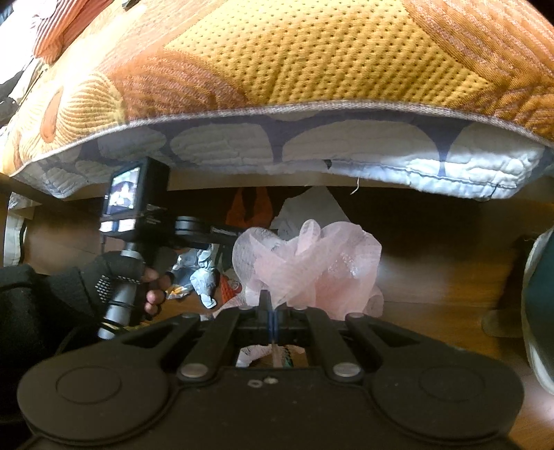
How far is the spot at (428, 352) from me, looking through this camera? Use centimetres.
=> 5.8cm
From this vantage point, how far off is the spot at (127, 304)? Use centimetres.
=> 23.4cm
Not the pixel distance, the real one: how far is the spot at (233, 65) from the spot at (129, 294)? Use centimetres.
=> 23.3cm
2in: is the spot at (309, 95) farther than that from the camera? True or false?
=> True
